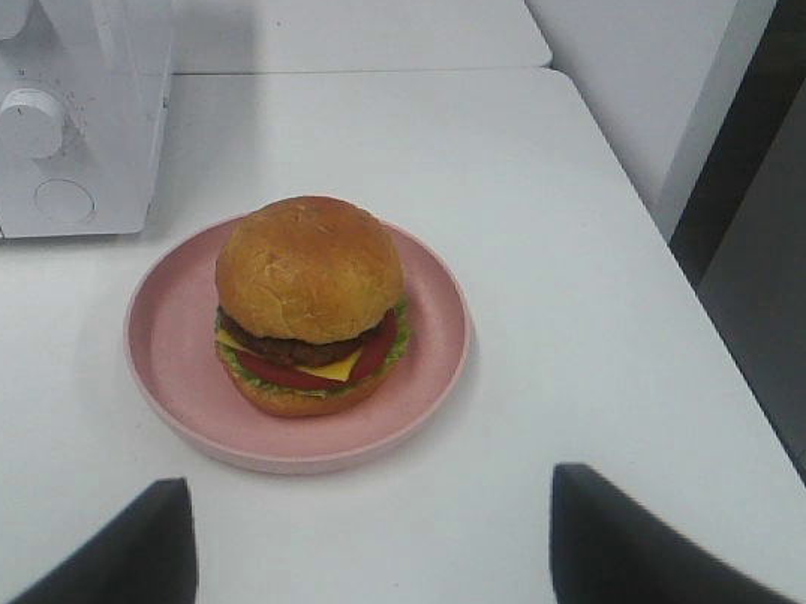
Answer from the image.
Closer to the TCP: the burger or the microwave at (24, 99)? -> burger
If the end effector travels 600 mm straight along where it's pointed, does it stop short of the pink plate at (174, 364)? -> nope
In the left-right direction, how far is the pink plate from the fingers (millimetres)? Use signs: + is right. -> -105
